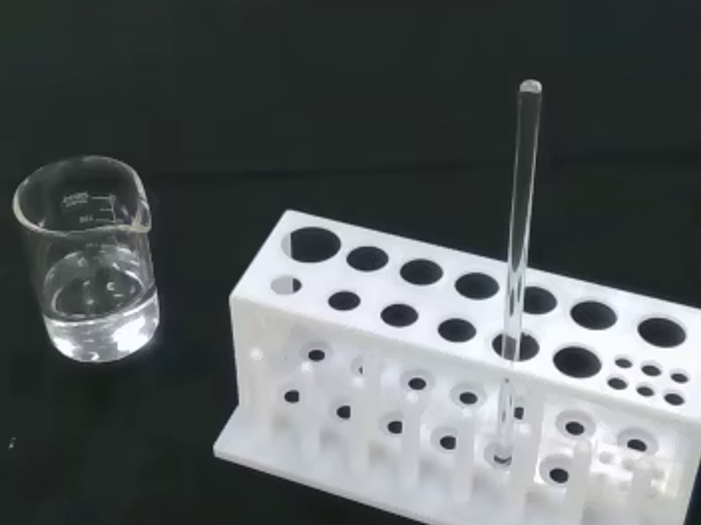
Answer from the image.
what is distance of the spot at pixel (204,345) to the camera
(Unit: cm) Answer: 69.2 centimetres.
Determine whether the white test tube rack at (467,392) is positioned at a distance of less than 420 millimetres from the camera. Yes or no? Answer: No.
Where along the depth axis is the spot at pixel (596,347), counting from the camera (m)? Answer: 0.563 metres.
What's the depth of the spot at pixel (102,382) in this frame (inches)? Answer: 26.4 inches.
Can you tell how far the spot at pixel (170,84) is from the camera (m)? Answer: 0.888 metres.
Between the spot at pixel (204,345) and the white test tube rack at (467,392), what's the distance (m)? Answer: 0.182 metres.
